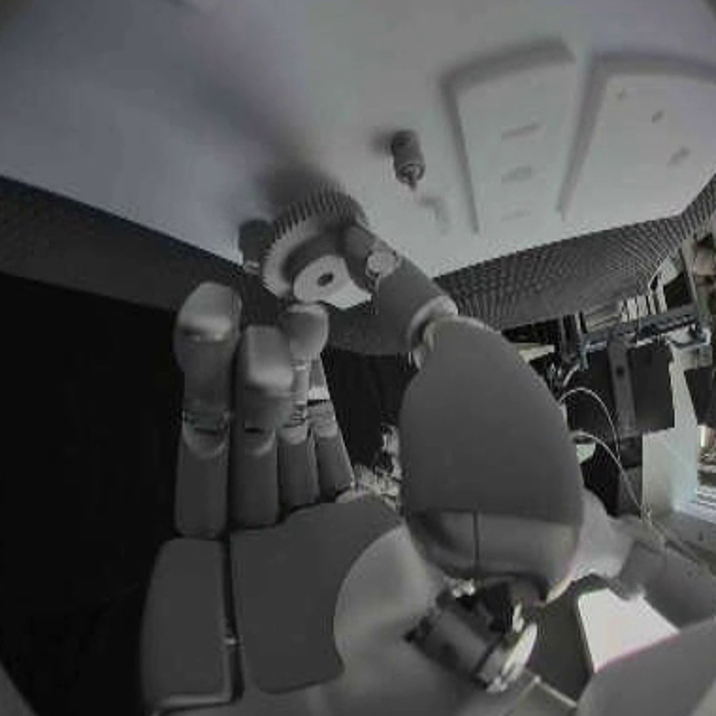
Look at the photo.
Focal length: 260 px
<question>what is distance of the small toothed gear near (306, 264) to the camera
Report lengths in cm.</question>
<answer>The camera is separated from the small toothed gear near (306, 264) by 12.5 centimeters.</answer>
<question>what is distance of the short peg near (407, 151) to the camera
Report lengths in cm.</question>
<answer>The camera is separated from the short peg near (407, 151) by 9.1 centimeters.</answer>
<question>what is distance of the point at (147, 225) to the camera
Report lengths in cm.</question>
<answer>The camera is separated from the point at (147, 225) by 11.1 centimeters.</answer>
